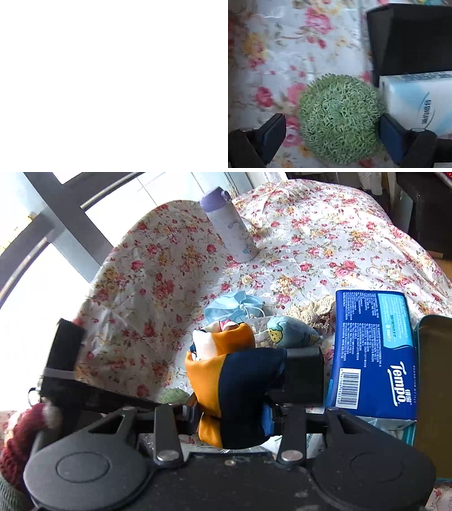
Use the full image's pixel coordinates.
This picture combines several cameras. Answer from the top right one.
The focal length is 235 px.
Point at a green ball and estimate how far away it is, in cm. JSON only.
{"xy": [340, 118], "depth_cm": 13.8}
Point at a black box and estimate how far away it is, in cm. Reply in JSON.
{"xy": [451, 38], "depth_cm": 15.9}
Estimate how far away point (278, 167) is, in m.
0.17
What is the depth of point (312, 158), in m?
0.18
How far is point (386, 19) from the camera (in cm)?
15.2
